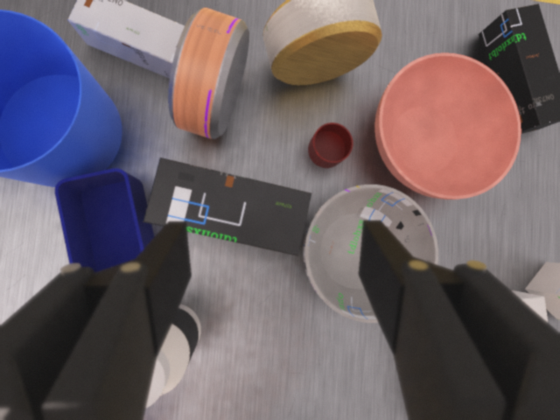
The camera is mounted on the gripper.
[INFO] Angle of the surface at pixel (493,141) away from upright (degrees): 29
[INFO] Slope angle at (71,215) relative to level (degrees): 90
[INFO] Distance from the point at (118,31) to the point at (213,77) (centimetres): 10.3
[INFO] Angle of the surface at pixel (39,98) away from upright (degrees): 90
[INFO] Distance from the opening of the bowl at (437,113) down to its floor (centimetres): 4.1
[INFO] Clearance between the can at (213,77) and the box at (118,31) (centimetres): 0.9
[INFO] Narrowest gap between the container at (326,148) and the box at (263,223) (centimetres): 3.3
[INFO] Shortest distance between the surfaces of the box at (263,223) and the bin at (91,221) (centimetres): 0.6
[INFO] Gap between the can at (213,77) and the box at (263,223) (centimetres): 2.4
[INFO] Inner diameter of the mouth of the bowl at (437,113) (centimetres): 11.1
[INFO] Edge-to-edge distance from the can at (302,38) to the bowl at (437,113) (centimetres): 2.4
